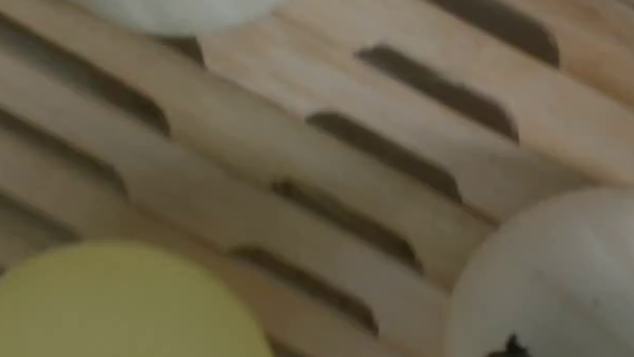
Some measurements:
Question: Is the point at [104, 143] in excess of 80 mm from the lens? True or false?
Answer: true

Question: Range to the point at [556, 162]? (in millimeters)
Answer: 159

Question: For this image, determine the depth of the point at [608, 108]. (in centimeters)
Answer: 16

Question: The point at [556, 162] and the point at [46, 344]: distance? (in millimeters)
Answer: 87

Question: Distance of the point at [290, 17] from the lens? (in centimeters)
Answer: 16

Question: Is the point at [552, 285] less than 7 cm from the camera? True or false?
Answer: false

